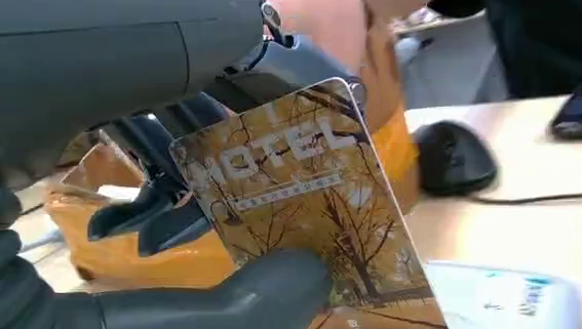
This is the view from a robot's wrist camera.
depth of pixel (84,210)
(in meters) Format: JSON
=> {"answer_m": 0.299}
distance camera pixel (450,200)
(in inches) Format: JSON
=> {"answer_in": 12.3}
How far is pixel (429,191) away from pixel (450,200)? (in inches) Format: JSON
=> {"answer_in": 0.7}
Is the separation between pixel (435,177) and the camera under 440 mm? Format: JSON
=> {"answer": true}
